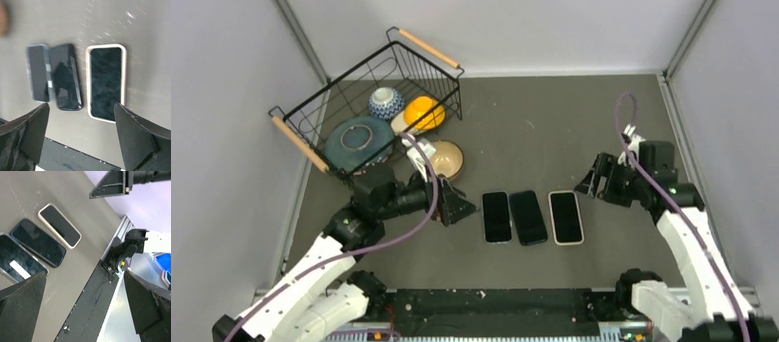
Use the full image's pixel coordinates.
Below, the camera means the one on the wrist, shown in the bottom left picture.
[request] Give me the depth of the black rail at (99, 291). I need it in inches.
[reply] 18.4
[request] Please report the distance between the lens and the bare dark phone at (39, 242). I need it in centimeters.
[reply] 37.7
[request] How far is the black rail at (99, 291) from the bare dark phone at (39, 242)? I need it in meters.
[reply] 0.252
